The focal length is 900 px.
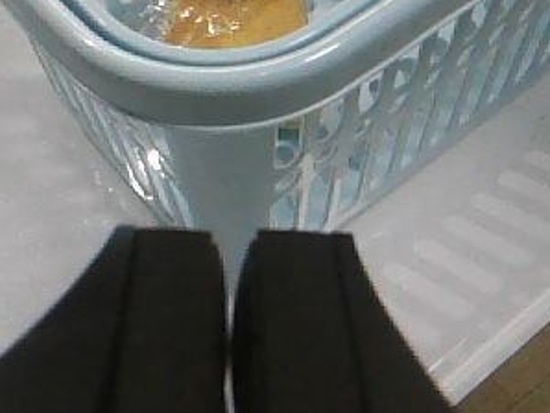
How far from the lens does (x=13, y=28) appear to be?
1.666 feet

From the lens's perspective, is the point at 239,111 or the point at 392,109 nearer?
the point at 239,111

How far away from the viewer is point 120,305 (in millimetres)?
97

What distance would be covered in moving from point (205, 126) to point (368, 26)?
0.05 meters

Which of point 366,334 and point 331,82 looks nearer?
point 366,334

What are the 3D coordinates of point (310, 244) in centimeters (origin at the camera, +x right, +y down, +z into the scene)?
(0.4, 0.5, 11.4)

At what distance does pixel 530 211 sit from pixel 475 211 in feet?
0.08

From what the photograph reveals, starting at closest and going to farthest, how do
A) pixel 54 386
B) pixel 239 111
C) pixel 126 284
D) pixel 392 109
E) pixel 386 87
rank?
1. pixel 54 386
2. pixel 126 284
3. pixel 239 111
4. pixel 386 87
5. pixel 392 109

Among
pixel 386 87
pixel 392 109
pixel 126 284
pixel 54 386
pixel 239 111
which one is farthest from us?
pixel 392 109

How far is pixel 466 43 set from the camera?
0.35 metres

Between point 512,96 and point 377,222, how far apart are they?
0.326 feet

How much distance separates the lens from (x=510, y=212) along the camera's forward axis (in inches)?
17.21

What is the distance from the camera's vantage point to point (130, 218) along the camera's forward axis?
0.44 m

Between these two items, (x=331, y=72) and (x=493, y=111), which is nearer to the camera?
(x=331, y=72)

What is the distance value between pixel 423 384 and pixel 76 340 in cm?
3.3

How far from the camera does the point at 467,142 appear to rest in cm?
45.8

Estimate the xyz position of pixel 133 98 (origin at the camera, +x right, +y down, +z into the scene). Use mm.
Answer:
(-40, -30, 250)

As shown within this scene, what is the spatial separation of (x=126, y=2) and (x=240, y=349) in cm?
40.6

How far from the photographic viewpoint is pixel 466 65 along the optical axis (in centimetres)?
37.7

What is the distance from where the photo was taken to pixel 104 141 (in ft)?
1.40

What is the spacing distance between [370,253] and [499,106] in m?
0.10

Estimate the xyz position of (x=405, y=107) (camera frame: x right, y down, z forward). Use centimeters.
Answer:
(5.2, -4.0, 36.3)

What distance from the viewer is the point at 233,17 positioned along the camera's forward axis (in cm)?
43.1
